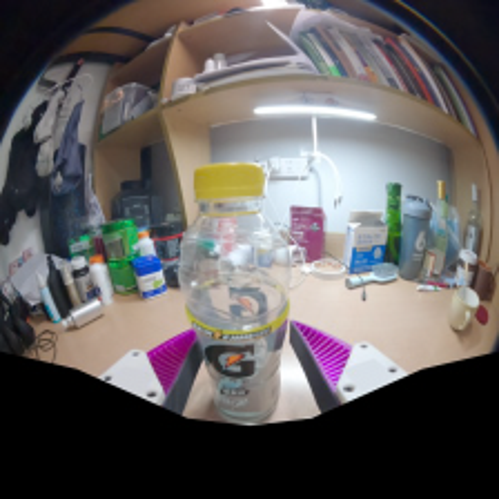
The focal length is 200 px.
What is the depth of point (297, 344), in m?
0.121
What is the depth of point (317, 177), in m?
0.652
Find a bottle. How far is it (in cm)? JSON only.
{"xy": [237, 304], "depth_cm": 8.6}
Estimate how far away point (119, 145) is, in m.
0.586
